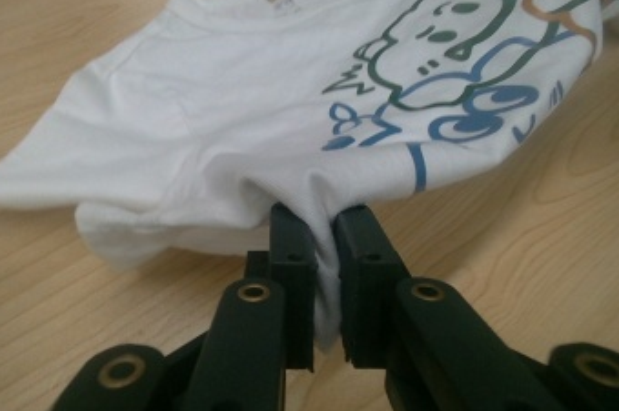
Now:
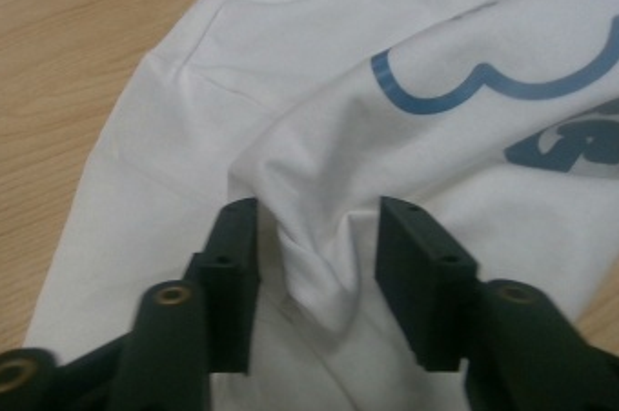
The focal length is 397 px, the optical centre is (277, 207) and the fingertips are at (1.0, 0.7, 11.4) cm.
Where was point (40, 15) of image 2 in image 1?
[12, 50]
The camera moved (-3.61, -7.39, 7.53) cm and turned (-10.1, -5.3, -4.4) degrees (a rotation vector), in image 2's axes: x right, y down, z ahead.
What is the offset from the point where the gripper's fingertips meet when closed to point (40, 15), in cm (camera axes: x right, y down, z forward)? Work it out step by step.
In image 1: (12, 50)
Lens distortion: small
With the camera's turn undone = (12, 50) rotated by (10.1, 5.3, 4.4) degrees = (56, -46)
Shift in y = -46 − 15 = -61 px
Pixels from centre = -46 − 207 = -253 px
Depth = (focal length × move down − pixels from centre × move ahead) ÷ shift = (397 × (-7.39) − (-253) × 7.53) ÷ (-61) = (-2933.83 − (-1905.09)) ÷ (-61) = -1028.74 ÷ (-61) = 16.9 cm
Right of the camera ≈ -10.2 cm
Down from the camera ≈ -8.3 cm
Offset = (right, down, depth) − fingertips = (-10.2, -8.3, 16.9) − (1.0, 0.7, 11.4) = (-11.2, -9.0, 5.5) cm
Between the fingers? no
